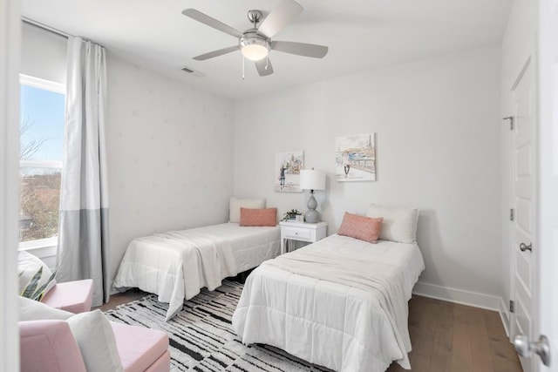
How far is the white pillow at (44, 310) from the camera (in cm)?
115.3
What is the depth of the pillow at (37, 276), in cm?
187.1
